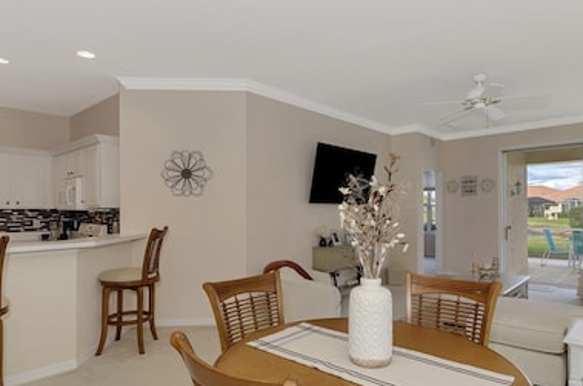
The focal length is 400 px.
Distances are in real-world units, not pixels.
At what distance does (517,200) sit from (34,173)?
7.52 meters

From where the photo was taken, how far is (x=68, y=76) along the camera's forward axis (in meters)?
4.30

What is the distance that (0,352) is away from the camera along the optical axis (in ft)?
8.23

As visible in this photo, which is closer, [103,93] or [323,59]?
[323,59]

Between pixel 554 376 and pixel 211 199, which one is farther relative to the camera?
pixel 211 199

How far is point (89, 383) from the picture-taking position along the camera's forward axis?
2.86 metres

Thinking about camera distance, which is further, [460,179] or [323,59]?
[460,179]

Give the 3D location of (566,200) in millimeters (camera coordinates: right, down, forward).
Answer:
(4562, 137, 6378)

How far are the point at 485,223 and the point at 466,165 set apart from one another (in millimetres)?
1062

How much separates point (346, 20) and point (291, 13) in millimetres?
417

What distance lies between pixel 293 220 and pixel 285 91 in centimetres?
154

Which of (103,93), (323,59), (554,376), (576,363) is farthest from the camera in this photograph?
(103,93)

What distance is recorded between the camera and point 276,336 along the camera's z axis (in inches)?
68.2

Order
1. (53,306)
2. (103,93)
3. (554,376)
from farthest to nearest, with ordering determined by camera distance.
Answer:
(103,93), (53,306), (554,376)

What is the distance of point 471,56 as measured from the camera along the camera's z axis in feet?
11.6

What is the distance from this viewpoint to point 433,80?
4.25m

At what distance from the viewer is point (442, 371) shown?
52.3 inches

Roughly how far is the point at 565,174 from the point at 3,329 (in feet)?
24.8

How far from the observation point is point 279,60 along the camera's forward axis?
3757 millimetres

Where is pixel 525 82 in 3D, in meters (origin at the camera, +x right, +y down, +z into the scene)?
(2.52, -1.18, 4.22)

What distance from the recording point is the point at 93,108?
5.45m

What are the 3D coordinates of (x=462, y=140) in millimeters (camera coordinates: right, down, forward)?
(3031, -909, 6941)

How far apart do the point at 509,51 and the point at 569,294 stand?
4.28 metres
